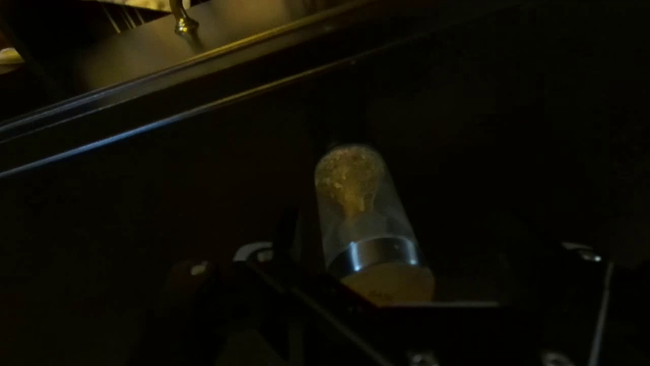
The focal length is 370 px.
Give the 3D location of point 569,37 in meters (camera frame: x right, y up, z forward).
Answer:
(0.130, 0.079, 0.201)

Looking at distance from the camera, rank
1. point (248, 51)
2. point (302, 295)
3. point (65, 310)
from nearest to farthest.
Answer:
point (302, 295), point (248, 51), point (65, 310)

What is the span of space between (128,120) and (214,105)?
4.7cm

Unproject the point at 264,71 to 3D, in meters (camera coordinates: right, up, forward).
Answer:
(-0.033, 0.060, 0.197)

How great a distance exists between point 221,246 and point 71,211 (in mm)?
92

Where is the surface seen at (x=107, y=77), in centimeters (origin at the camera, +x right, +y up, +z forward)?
(-14.3, 7.0, 24.3)

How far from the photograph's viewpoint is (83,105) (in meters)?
0.203

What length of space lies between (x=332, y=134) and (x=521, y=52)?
0.112 m

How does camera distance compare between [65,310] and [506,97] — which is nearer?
[506,97]

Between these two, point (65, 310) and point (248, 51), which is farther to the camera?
point (65, 310)

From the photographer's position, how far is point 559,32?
0.652 ft

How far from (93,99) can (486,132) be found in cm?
22.7

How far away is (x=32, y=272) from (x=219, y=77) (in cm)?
19.3

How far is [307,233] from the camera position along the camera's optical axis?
25.9cm

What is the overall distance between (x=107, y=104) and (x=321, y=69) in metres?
0.116

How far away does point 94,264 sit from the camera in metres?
0.255

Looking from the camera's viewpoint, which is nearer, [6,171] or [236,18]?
[6,171]

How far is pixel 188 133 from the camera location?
0.687ft

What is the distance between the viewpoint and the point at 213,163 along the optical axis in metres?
0.222

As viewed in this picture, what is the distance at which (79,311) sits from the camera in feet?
0.917

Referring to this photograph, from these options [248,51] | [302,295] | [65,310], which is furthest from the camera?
[65,310]

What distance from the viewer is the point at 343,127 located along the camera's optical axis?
0.217 meters

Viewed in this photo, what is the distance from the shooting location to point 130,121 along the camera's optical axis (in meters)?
0.203
